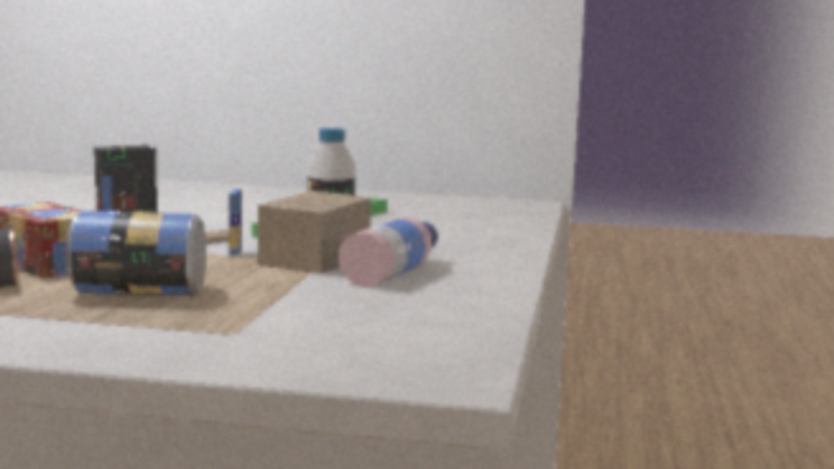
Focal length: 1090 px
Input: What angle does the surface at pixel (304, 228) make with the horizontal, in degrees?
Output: 90 degrees
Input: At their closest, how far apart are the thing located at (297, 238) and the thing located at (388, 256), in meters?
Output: 0.03 m
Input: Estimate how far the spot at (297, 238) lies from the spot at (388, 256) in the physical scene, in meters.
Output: 0.11 m
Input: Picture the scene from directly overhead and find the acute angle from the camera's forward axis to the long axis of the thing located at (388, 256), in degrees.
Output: 26 degrees
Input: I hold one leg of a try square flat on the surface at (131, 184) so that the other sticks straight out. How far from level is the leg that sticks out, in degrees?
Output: 0 degrees
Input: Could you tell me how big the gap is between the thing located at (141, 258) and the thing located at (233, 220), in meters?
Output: 0.12 m
